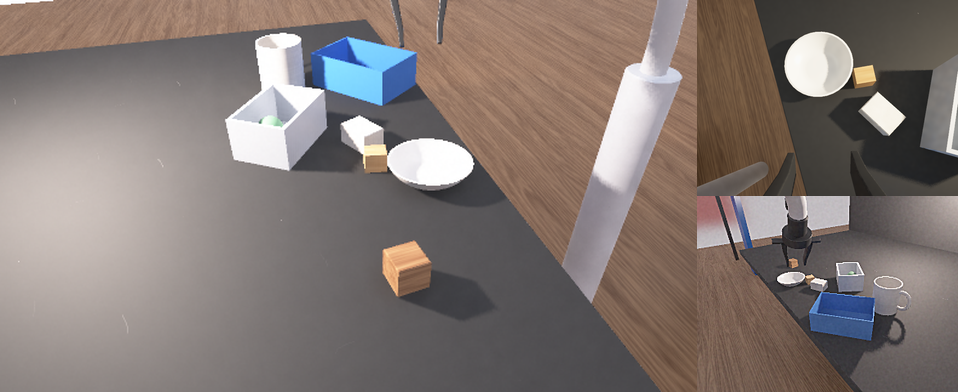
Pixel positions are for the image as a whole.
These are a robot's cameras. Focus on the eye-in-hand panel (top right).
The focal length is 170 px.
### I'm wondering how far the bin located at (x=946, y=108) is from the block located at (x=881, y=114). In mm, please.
82

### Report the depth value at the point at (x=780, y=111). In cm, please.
101.7

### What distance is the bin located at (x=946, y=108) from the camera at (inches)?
9.0

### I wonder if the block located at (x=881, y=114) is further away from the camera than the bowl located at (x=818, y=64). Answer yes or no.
No.

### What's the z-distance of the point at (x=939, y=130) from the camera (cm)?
23.0

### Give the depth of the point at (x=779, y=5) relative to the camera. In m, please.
0.334

